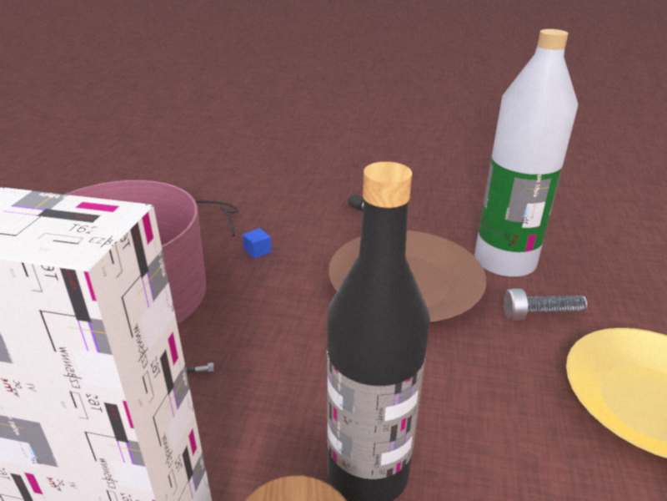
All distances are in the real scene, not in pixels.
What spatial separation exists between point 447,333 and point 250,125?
29.50 inches

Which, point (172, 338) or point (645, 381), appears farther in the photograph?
point (645, 381)

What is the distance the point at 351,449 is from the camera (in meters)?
0.446

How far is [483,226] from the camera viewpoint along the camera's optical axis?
2.502 ft

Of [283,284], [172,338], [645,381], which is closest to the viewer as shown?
[172,338]

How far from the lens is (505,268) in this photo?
760 mm

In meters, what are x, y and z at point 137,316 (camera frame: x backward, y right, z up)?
(-0.265, -0.093, -0.032)

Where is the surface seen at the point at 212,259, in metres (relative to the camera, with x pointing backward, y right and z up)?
(-0.796, -0.174, -0.013)

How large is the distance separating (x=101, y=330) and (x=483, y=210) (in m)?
0.607

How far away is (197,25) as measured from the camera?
6.808ft

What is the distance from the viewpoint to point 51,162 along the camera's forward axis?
1.065 metres

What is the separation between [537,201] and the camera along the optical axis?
0.701m

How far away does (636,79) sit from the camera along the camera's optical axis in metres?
1.534

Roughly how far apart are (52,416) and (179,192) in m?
0.477

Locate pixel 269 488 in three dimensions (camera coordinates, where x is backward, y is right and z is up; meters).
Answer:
(-0.367, -0.042, -0.158)

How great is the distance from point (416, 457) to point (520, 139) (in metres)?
0.384

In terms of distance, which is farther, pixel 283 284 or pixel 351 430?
pixel 283 284

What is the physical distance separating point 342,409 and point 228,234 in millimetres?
480

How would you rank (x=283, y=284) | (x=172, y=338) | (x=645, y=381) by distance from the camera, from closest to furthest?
(x=172, y=338) → (x=645, y=381) → (x=283, y=284)

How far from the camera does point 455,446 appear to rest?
0.534m

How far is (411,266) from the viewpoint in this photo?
776 millimetres

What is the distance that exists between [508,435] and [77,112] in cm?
118.6
